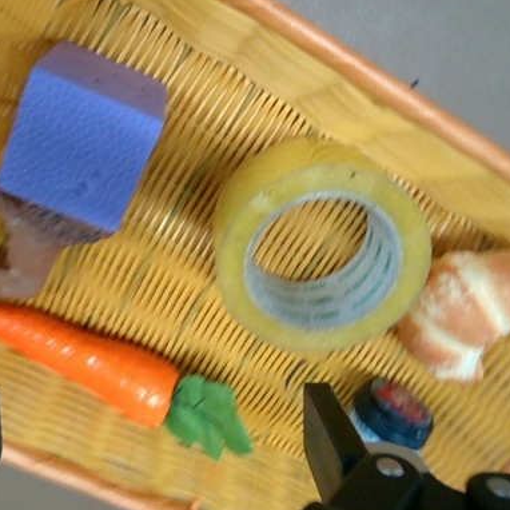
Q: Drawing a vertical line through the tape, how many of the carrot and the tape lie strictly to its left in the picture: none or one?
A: One
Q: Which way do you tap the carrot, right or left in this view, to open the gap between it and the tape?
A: Left
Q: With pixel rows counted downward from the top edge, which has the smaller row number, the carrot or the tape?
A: The tape
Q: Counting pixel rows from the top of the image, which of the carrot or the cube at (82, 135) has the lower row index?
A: The cube
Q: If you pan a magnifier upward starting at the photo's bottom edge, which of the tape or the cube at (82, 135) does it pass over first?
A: The tape
